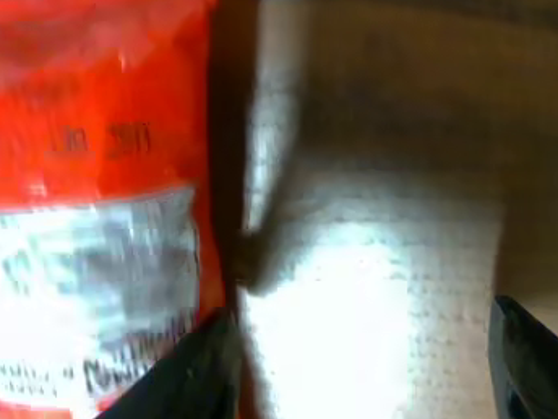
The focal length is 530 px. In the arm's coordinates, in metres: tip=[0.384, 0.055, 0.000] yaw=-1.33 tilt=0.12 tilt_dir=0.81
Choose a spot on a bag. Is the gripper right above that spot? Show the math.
Bag: pixel (31, 190)
Spot straight below the gripper: (353, 312)
Gap right in the image ~ -0.039 m
Gap up in the image ~ 0.037 m
Image right, in the arm's axes = (cos(yaw), sin(yaw)) = (cos(-1.33), sin(-1.33)) = (0.238, -0.971)
Image up, in the arm's axes = (-sin(yaw), cos(yaw)) = (0.971, 0.238)
Move = gap right * image right + gap up * image up = -0.039 * (0.238, -0.971) + 0.037 * (0.971, 0.238) = (0.027, 0.047) m
Goal = tip + move = (0.384, 0.055) + (0.027, 0.047) = (0.411, 0.102) m
Distance to move = sqrt(0.027**2 + 0.047**2) = 0.054 m
Lined up (within 0.02 m)? 0.054 >= 0.02, so no
